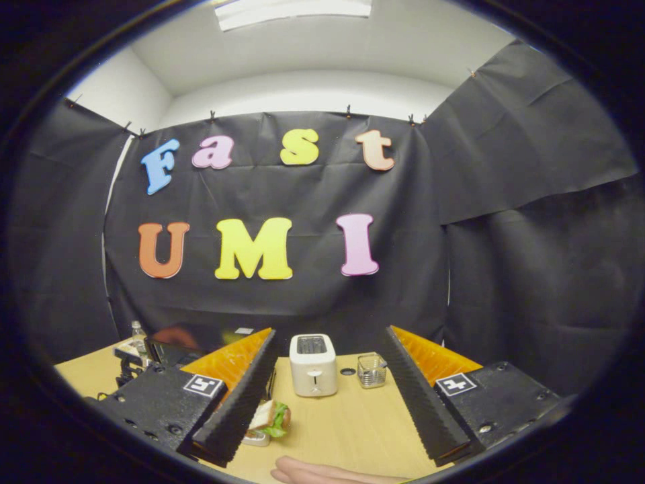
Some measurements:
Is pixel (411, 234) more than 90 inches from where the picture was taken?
No.

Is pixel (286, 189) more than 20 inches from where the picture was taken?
Yes.

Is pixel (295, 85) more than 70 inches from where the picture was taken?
No.

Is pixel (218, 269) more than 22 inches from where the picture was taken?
Yes.

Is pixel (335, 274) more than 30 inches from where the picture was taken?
Yes.

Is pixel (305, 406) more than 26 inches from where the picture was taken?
No.

